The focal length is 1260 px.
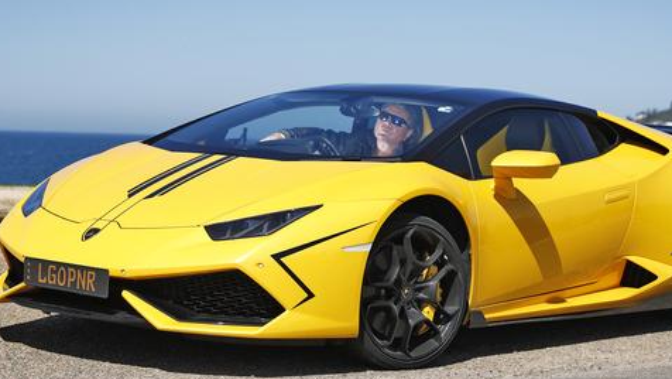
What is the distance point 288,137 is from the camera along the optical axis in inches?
252

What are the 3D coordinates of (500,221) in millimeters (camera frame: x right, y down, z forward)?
(792, 153, 6052)

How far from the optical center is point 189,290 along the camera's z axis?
205 inches

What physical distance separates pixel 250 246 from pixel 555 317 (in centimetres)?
201

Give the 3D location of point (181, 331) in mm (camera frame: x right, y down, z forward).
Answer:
(-624, 573, 5117)

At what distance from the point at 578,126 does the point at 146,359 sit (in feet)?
9.56

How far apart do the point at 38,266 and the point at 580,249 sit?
2.80 m

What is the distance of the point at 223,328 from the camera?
16.9ft

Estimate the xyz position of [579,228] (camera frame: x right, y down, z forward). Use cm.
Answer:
(127, 20, 652)

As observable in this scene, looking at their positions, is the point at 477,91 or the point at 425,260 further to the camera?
the point at 477,91

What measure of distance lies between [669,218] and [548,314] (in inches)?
47.6

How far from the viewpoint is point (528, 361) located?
601 centimetres

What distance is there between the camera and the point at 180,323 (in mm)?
5148

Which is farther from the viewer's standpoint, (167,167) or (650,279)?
(650,279)

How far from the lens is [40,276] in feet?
17.6

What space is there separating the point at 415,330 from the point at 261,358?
2.32 feet

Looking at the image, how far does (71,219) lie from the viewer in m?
5.59

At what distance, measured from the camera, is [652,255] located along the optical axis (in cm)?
704

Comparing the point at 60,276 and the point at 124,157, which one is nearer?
the point at 60,276

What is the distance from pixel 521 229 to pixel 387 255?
913mm

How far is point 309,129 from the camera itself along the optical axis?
643 cm
